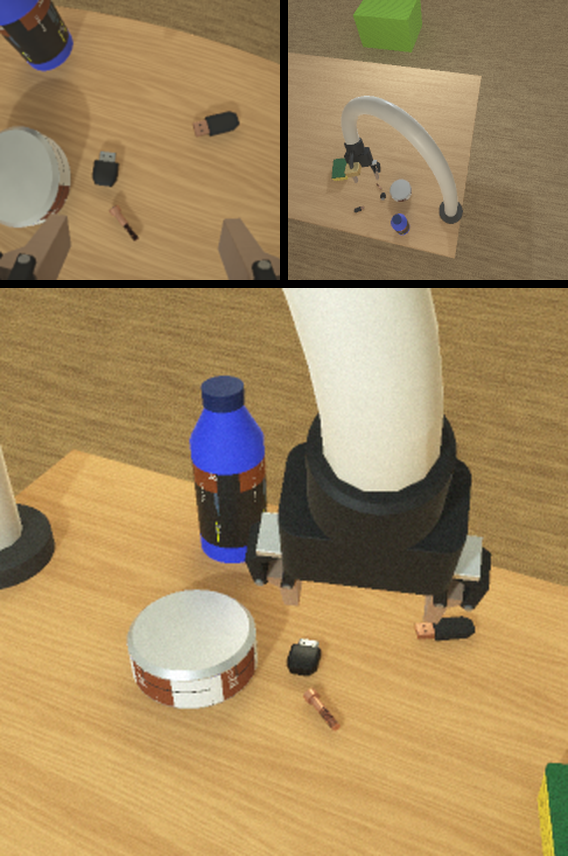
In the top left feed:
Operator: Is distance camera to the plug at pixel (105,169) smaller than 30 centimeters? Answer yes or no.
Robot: yes
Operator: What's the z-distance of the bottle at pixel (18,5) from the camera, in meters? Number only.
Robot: 0.152
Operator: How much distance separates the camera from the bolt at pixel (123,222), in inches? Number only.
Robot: 7.9
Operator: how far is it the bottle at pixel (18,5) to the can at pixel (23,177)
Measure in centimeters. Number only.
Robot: 13.1
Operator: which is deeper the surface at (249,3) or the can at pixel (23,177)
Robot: surface at (249,3)
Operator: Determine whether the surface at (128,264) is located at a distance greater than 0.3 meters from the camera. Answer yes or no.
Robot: no
